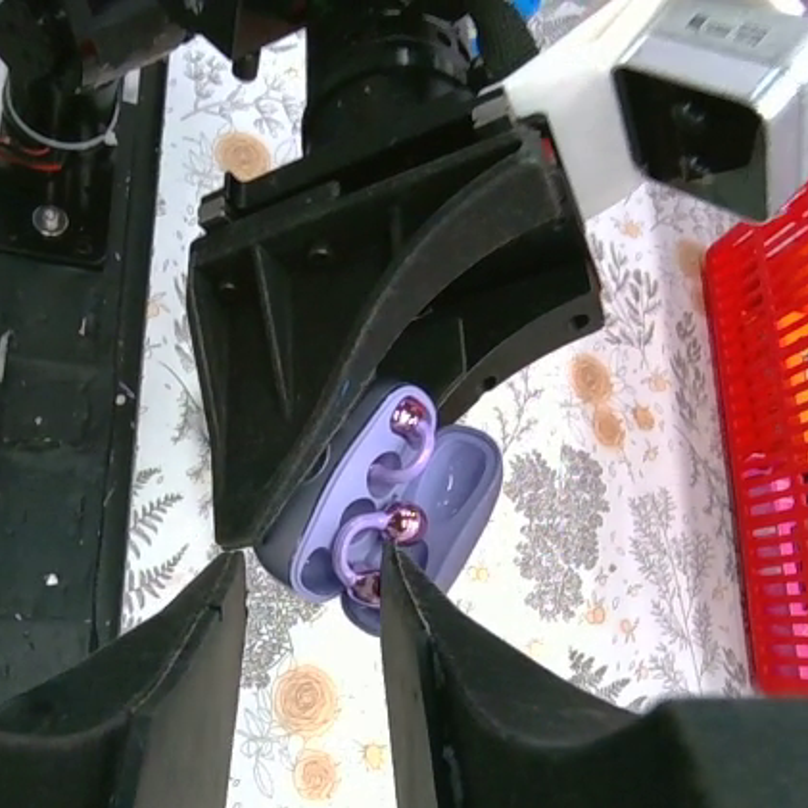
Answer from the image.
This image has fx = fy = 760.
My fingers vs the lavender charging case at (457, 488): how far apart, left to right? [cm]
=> 3.8 centimeters to the right
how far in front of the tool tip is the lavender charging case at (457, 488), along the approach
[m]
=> 0.046 meters
